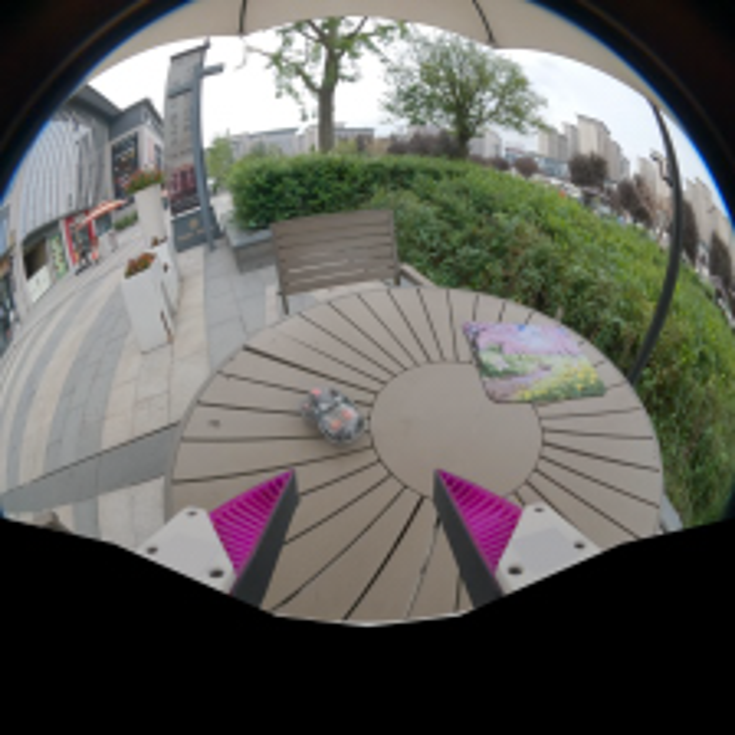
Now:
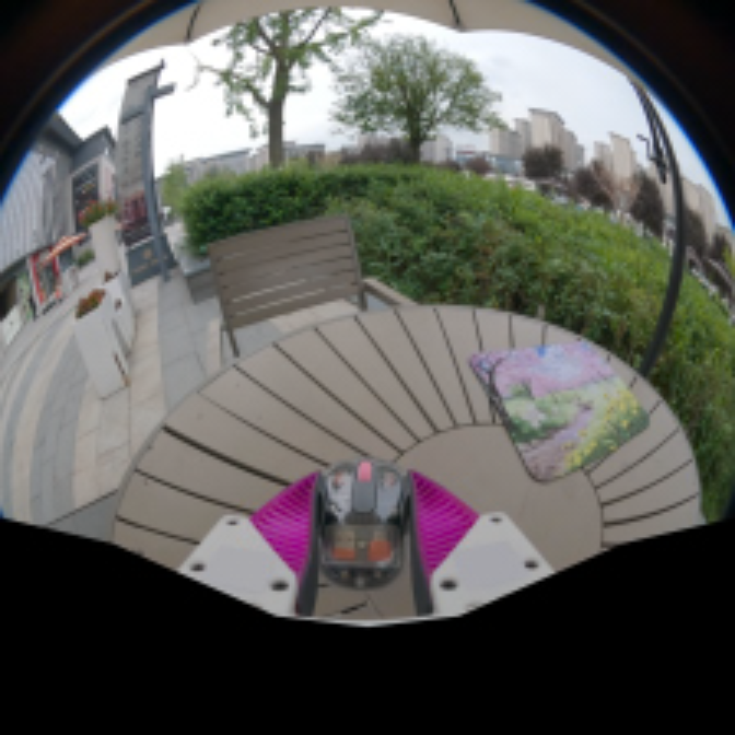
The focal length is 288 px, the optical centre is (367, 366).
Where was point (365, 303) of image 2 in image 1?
[399, 283]
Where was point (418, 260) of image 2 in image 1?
[454, 254]
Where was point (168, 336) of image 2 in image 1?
[213, 300]
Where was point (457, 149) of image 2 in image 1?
[506, 146]
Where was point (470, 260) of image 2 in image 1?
[501, 258]
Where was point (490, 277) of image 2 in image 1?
[517, 276]
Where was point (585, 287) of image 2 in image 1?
[601, 294]
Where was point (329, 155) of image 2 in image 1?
[378, 140]
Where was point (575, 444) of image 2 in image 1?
[528, 387]
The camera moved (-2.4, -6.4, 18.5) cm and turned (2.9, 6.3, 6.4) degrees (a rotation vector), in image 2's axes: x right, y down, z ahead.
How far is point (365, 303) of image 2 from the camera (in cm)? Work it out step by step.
Match in image 1: (399, 283)
Lens distortion: small
Without the rotation = (399, 283) rotated by (-2.9, -6.3, -6.4) degrees = (359, 298)
Shift in x = 359 - 365 = -6 px, too small to triangulate
Depth ~ 100.6 cm
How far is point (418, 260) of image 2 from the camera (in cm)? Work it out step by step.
Match in image 1: (454, 254)
Lens distortion: too large to triangulate
Depth ~ 224.0 cm
